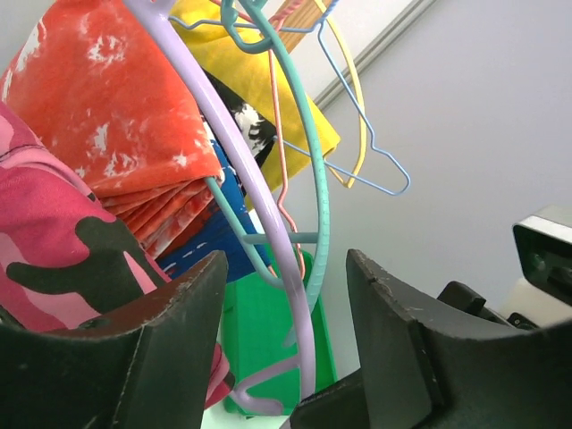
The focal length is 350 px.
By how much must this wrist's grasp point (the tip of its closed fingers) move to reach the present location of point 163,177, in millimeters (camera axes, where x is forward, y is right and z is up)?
(37, -65, 39)

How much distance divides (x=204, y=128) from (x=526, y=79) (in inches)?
27.52

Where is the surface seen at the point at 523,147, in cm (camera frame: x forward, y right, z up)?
(63.1, 42.7, 12.7)

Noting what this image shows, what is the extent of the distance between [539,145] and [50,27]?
718mm

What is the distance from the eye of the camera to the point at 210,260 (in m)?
0.13

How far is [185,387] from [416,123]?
0.80 m

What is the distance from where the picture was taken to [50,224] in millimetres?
164

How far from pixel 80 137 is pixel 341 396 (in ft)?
0.78

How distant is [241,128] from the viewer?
45.6cm

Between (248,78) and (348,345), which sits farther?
(348,345)

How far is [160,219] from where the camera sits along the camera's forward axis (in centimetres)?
21.9

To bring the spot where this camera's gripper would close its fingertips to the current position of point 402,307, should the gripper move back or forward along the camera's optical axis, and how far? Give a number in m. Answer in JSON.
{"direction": "back", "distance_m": 0.063}

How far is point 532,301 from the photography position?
7.81 inches

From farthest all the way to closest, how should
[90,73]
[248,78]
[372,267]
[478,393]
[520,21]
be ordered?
1. [520,21]
2. [248,78]
3. [90,73]
4. [372,267]
5. [478,393]

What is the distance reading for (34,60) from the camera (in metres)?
0.26

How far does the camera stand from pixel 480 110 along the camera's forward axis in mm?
695

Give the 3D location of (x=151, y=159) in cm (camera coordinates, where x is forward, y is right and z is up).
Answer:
(19.7, -7.8, 3.3)

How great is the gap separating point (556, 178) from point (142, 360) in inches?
28.29

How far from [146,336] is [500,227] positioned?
0.70 metres

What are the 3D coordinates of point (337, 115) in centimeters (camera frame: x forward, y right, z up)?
(94.6, 13.1, 27.5)

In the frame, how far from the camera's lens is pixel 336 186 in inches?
34.85

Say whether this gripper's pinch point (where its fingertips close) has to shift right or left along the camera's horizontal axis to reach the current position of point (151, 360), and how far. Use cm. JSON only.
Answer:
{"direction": "left", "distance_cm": 2.6}

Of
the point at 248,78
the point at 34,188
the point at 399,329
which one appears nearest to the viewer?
the point at 399,329

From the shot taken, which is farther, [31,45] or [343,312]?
[343,312]

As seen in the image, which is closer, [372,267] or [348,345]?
[372,267]

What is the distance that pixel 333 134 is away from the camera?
495 millimetres

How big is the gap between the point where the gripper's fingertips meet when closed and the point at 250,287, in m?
0.67
